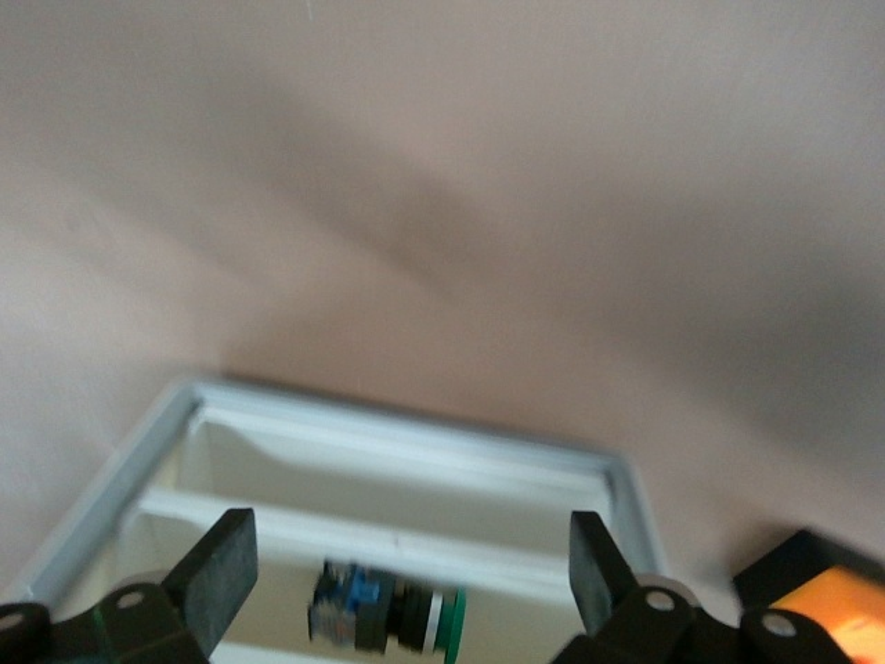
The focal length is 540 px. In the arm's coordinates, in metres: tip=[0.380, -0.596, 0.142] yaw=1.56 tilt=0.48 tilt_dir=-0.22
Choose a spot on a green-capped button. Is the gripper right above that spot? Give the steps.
Green-capped button: pixel (389, 614)
Where the gripper would land: (455, 303)
Error right in the image: about -0.026 m
Error up in the image: about -0.122 m
Image right, in the arm's axes = (cos(yaw), sin(yaw)) = (cos(1.56), sin(1.56)) = (0.011, 1.000)
Image up, in the arm's axes = (-sin(yaw), cos(yaw)) = (-1.000, 0.011)
Move = error right * image right + error up * image up = -0.026 * (0.011, 1.000) + (-0.122) * (-1.000, 0.011) = (0.122, -0.027) m
Target = tip + move = (0.380, -0.596) + (0.122, -0.027) = (0.502, -0.623) m
Length of the move = sqrt(0.122^2 + (-0.027)^2) = 0.125 m
Lined up (within 0.02 m)? 0.125 >= 0.02, so no
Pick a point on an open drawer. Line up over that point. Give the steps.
Open drawer: pixel (181, 417)
Where the gripper would land: (455, 303)
Error right in the image: about -0.156 m
Error up in the image: about -0.059 m
Image right, in the arm's axes = (cos(yaw), sin(yaw)) = (cos(1.56), sin(1.56)) = (0.011, 1.000)
Image up, in the arm's axes = (-sin(yaw), cos(yaw)) = (-1.000, 0.011)
Move = error right * image right + error up * image up = -0.156 * (0.011, 1.000) + (-0.059) * (-1.000, 0.011) = (0.057, -0.157) m
Target = tip + move = (0.380, -0.596) + (0.057, -0.157) = (0.437, -0.753) m
Length of the move = sqrt(0.057^2 + (-0.157)^2) = 0.167 m
Lined up before the move (within 0.02 m)? 0.167 >= 0.02, so no
